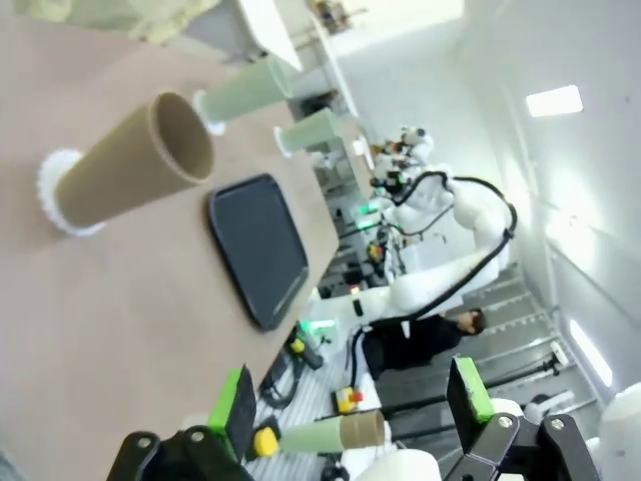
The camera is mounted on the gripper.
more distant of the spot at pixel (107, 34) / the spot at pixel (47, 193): The spot at pixel (107, 34).
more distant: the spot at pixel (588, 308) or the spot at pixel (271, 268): The spot at pixel (588, 308).
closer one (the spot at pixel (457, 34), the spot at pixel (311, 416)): The spot at pixel (311, 416).
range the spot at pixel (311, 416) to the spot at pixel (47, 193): 95.0 cm.
